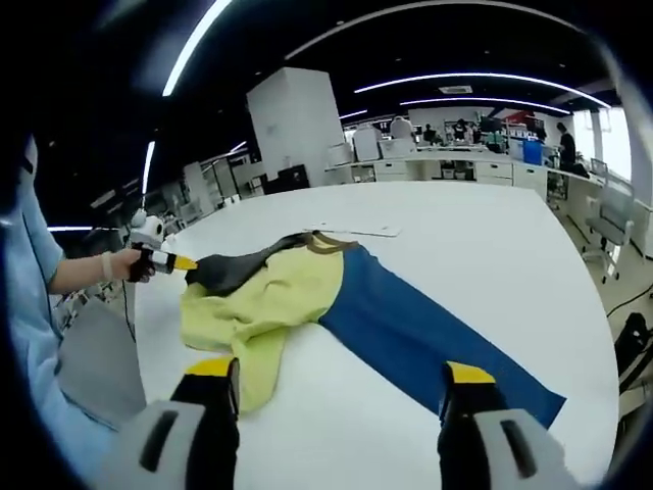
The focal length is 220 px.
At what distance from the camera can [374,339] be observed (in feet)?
0.808

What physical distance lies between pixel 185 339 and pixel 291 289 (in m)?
0.222

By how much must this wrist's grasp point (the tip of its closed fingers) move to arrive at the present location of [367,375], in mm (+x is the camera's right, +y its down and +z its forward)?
(22, 67, 80)

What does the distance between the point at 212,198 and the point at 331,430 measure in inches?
246.16

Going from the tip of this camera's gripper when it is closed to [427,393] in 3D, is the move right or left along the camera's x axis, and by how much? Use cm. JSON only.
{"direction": "right", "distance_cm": 7.6}

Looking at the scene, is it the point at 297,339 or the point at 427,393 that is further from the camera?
the point at 297,339

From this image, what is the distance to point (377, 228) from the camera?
0.539m

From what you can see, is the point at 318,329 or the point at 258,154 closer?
the point at 318,329

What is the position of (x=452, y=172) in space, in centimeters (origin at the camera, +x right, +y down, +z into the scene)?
(249.5, -193.5, 388.5)

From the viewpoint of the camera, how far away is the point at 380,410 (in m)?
0.168

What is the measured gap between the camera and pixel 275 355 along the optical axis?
0.804 feet

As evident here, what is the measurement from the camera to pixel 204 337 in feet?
0.937

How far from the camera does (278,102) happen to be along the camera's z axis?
101.15 inches

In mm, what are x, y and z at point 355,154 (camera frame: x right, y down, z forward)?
(239, -1379, 2529)

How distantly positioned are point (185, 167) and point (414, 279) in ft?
20.896

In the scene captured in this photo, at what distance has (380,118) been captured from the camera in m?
5.168

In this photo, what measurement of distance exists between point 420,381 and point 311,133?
3.364 m

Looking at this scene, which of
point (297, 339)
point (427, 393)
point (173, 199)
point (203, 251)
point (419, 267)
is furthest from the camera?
point (173, 199)

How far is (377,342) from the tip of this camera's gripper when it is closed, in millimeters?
126

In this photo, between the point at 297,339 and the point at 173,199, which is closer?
the point at 297,339

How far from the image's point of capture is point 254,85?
8.379 ft

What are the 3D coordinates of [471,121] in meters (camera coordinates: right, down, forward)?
(3.675, -3.806, 4.085)

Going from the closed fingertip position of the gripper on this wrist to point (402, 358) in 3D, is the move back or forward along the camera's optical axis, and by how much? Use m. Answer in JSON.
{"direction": "forward", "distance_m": 0.085}

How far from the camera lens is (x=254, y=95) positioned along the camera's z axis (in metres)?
2.662

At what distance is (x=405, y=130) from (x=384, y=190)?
3829 millimetres

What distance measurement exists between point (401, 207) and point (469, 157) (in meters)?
2.004

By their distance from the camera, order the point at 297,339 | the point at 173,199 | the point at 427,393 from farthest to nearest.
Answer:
the point at 173,199 > the point at 297,339 > the point at 427,393
